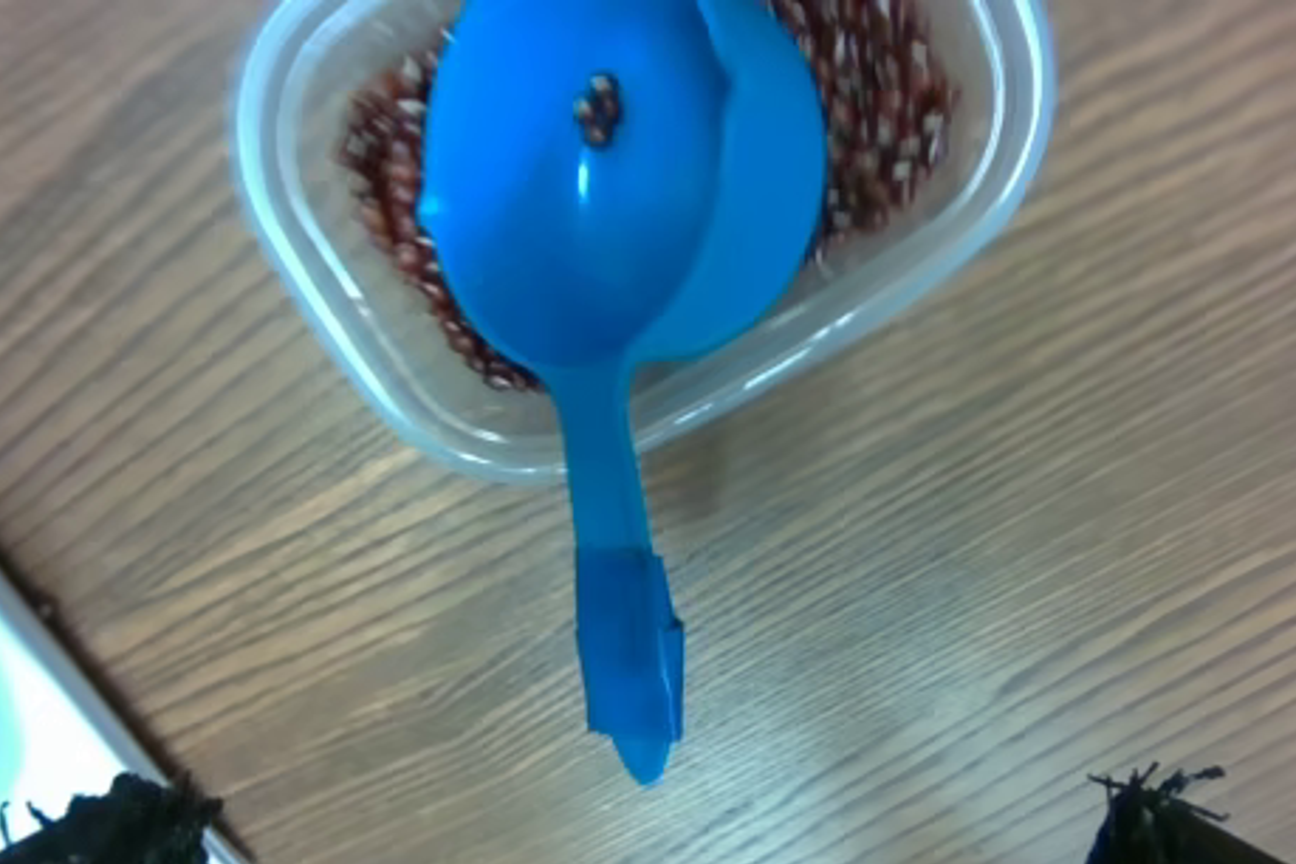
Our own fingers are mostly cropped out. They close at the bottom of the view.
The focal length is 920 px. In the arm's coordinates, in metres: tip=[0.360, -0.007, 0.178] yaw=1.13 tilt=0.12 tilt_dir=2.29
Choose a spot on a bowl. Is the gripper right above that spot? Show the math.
Bowl: at (498, 419)
Where the gripper would land: (637, 566)
Error right in the image ≈ -0.031 m
Error up in the image ≈ 0.014 m
Image right, in the arm's axes = (cos(yaw), sin(yaw)) = (cos(1.13), sin(1.13)) = (0.427, 0.904)
Image up, in the arm's axes = (-sin(yaw), cos(yaw)) = (-0.904, 0.427)
Move = error right × image right + error up × image up = -0.031 × (0.427, 0.904) + 0.014 × (-0.904, 0.427) = (-0.026, -0.022) m
Goal = tip + move = (0.360, -0.007) + (-0.026, -0.022) = (0.334, -0.029) m
Distance to move = √((-0.026)² + (-0.022)²) = 0.034 m
Lined up (within 0.02 m)? 0.034 ≥ 0.02, so no
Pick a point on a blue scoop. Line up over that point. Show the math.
Blue scoop: at (622, 122)
Where the gripper would land: (637, 566)
Error right in the image ≈ -0.002 m
Error up in the image ≈ 0.079 m
Image right, in the arm's axes = (cos(yaw), sin(yaw)) = (cos(1.13), sin(1.13)) = (0.427, 0.904)
Image up, in the arm's axes = (-sin(yaw), cos(yaw)) = (-0.904, 0.427)
Move = error right × image right + error up × image up = -0.002 × (0.427, 0.904) + 0.079 × (-0.904, 0.427) = (-0.072, 0.032) m
Goal = tip + move = (0.360, -0.007) + (-0.072, 0.032) = (0.288, 0.025) m
Distance to move = √((-0.072)² + 0.032²) = 0.079 m
Lined up already (within 0.02 m)? 0.079 ≥ 0.02, so no
